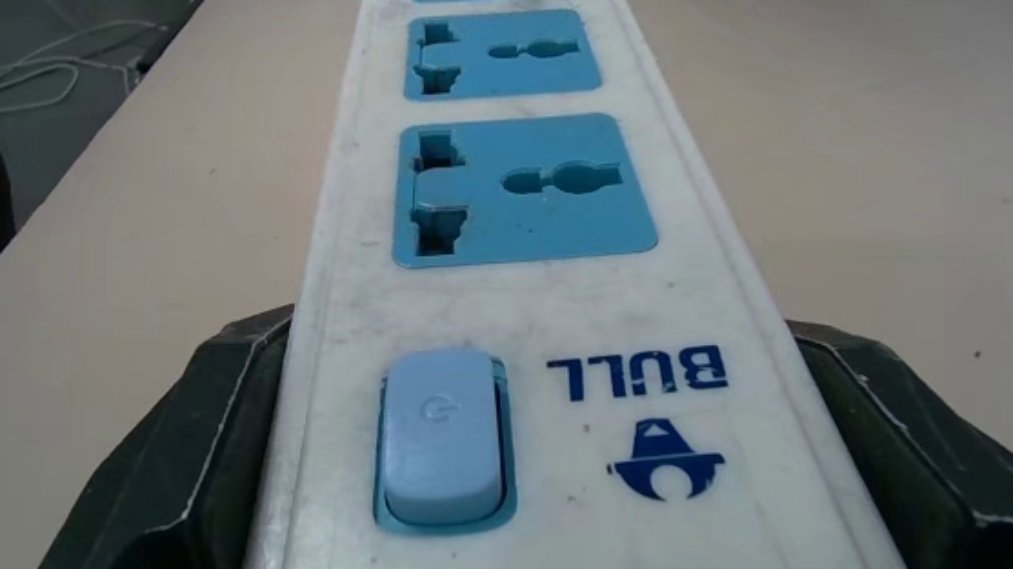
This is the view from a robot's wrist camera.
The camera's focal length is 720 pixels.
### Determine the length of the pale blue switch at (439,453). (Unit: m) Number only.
0.017

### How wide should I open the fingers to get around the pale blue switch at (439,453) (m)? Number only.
0.010

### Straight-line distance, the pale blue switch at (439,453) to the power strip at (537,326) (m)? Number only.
0.019

